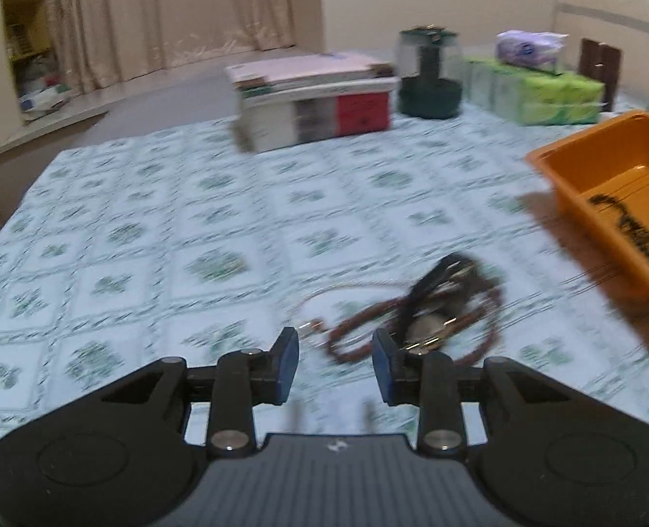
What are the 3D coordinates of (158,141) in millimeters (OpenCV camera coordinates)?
(-294, -212, 566)

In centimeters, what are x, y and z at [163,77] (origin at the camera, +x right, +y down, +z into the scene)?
(-75.8, -85.6, 140.7)

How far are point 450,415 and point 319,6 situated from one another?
4.790 feet

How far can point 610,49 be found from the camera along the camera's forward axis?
1.657 feet

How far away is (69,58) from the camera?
4.550ft

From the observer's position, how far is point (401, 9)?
1.134m

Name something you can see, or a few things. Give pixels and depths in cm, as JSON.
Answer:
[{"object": "tray", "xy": [605, 168], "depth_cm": 31.3}]

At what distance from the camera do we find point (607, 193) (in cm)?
31.0

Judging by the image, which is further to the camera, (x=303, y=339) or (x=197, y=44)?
(x=197, y=44)

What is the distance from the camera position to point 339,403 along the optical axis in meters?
0.192

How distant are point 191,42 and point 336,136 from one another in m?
1.661

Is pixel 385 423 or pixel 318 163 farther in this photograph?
pixel 318 163

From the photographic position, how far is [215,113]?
0.662 m

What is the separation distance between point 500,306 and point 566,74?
638 millimetres

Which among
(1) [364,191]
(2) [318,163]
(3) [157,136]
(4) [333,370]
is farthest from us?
(3) [157,136]

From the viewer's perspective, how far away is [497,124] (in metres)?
0.515

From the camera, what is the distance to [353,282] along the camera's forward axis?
0.880 feet

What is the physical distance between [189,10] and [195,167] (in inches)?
66.11
